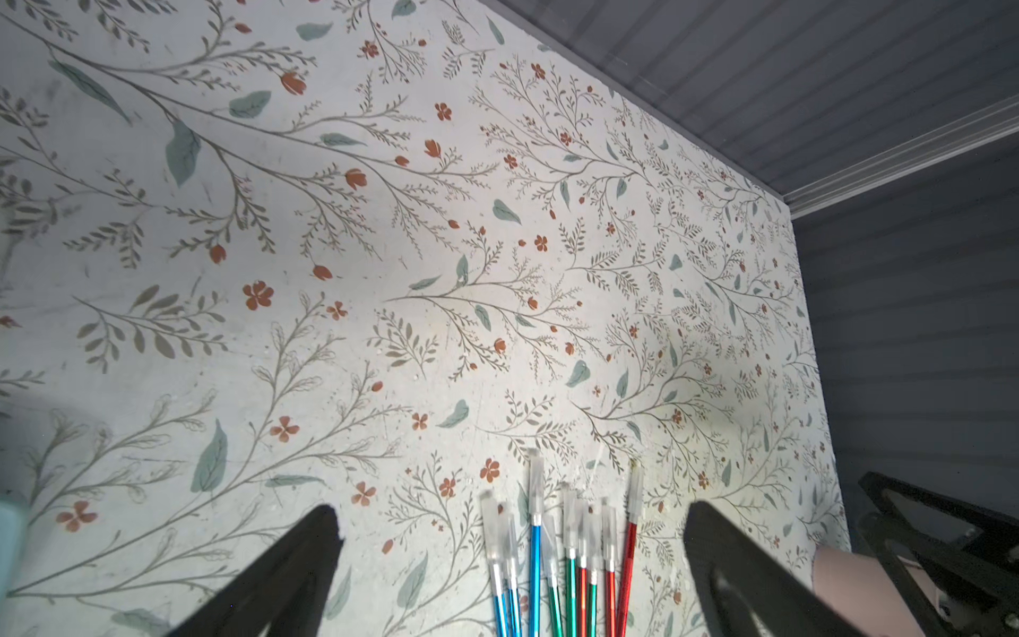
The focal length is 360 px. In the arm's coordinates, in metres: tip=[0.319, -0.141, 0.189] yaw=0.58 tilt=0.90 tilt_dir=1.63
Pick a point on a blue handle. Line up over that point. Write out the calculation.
Blue handle: at (535, 529)
Where the gripper would land: (372, 465)
Error right in the picture ≈ 0.127 m
Error up in the picture ≈ -0.051 m
Picture right, in the arm's axes = (cos(yaw), sin(yaw)) = (cos(0.58), sin(0.58)) = (0.836, 0.548)
Picture up, in the arm's axes = (-sin(yaw), cos(yaw)) = (-0.548, 0.836)
Move = error right · picture right + error up · picture up = 0.127 · (0.836, 0.548) + (-0.051) · (-0.548, 0.836) = (0.134, 0.027) m
Target = tip + move = (0.319, -0.141) + (0.134, 0.027) = (0.453, -0.114) m
Length of the move = √(0.134² + 0.027²) = 0.137 m
Lined up to begin with (within 0.02 m)? 0.137 ≥ 0.02, so no
